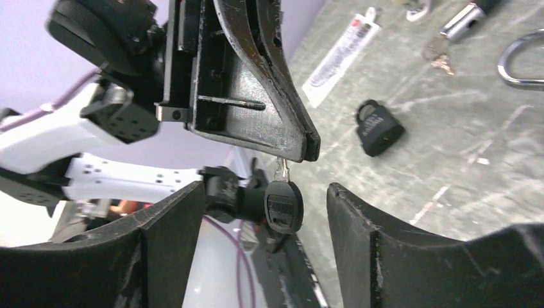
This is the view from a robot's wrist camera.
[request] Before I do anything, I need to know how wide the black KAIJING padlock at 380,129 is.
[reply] 51 millimetres
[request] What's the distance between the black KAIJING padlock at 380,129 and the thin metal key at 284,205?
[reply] 255 millimetres
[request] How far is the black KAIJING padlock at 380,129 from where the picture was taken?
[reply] 352 millimetres
